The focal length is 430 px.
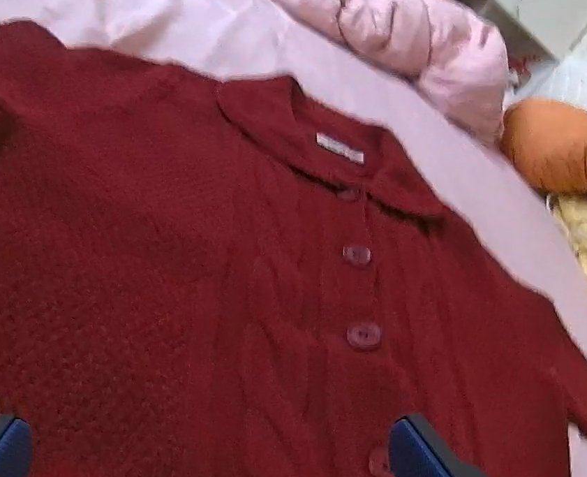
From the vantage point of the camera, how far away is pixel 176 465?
142mm

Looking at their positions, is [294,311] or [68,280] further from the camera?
[294,311]

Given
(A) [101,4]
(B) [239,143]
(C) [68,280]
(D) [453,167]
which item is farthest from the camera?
(D) [453,167]

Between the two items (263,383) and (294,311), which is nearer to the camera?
(263,383)

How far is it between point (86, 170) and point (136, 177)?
0.107ft

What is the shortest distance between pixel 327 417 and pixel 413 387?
77 millimetres

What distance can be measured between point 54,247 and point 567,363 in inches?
20.28

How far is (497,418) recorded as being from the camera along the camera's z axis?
0.918 feet

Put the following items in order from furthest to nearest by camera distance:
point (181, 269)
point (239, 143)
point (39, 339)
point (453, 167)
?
point (453, 167)
point (239, 143)
point (181, 269)
point (39, 339)

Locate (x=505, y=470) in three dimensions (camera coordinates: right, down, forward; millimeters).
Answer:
(158, 152, 244)

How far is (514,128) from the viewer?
0.962 metres

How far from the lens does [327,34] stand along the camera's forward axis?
0.829 meters

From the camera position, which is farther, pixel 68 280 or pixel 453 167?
pixel 453 167

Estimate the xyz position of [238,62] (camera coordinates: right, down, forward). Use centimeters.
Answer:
(-5.9, -21.5, 49.2)

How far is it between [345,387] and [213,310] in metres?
0.080

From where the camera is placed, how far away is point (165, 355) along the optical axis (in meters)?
0.177

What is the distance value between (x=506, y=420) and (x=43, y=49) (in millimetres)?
461

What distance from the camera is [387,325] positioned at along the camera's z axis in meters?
0.280

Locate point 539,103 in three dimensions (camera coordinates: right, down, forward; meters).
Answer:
(0.638, -0.354, 0.933)

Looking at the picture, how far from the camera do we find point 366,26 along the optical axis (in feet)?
2.674

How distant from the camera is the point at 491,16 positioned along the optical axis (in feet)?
5.136

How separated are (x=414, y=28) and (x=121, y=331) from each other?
0.895m

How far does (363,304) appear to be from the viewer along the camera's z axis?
28.3cm
